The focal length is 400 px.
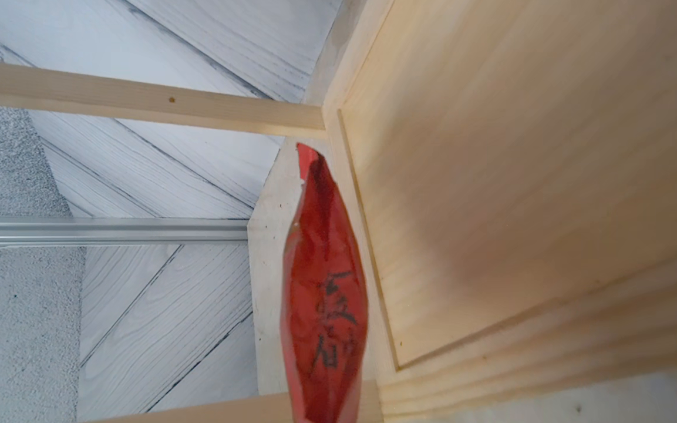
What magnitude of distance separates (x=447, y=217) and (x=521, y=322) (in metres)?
0.045

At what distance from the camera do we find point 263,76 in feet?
1.197

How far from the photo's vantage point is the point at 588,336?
0.323ft

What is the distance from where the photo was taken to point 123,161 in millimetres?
454

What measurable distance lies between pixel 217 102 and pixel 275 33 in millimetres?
124

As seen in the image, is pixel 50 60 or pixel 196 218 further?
pixel 196 218

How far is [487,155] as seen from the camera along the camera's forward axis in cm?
13.2

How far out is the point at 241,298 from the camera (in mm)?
609

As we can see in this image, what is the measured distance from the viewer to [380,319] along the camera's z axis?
0.603 feet

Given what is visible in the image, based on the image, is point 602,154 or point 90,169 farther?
point 90,169

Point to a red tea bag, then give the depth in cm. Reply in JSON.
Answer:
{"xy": [322, 298], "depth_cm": 10.2}

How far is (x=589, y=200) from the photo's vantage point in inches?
3.93

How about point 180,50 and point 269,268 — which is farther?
point 269,268

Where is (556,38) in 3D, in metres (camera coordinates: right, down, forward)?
(0.059, -0.044, 0.110)

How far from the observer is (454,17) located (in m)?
0.147

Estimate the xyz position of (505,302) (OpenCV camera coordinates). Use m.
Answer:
(0.051, 0.026, 0.122)

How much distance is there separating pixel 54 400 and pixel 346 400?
0.576 meters

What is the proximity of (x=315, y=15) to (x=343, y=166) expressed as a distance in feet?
0.506
